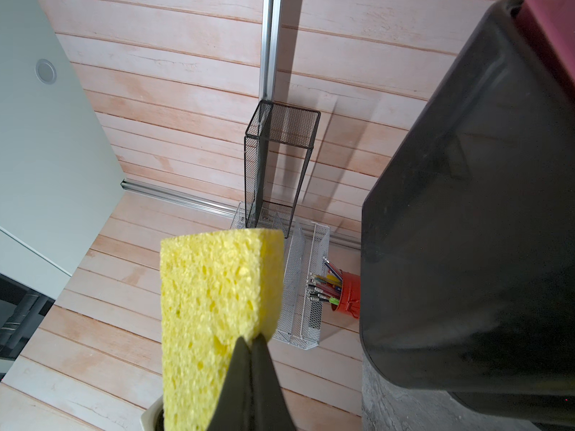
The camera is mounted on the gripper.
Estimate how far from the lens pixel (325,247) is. Roughly 780 mm from the viewpoint.
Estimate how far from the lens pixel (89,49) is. Roughly 549 mm from the viewpoint.
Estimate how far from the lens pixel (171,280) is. Roughly 121 mm from the viewpoint.
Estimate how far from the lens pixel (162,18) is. Roughly 474 mm from the viewpoint.
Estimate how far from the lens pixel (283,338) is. Roughly 664 mm from the viewpoint.
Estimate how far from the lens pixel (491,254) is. Roughly 129 mm from the viewpoint.
